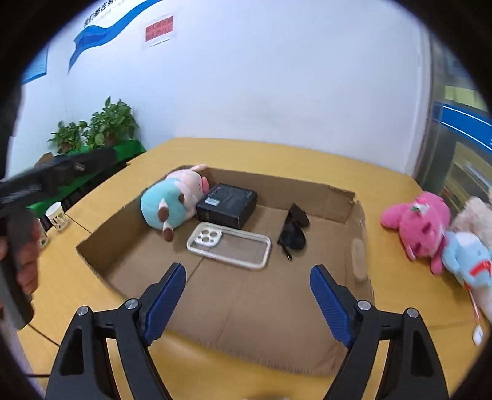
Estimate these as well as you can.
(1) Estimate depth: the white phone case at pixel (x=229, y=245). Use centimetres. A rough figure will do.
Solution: I'd say 36 centimetres.
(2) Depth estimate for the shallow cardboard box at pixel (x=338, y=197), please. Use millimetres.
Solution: Around 384 millimetres.
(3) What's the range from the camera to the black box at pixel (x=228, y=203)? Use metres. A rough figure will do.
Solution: Estimated at 0.39 metres.
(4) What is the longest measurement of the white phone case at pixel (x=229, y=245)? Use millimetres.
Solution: Best guess, 157 millimetres.
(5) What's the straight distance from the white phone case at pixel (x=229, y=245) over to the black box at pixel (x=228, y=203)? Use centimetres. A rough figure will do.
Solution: Close to 9 centimetres.
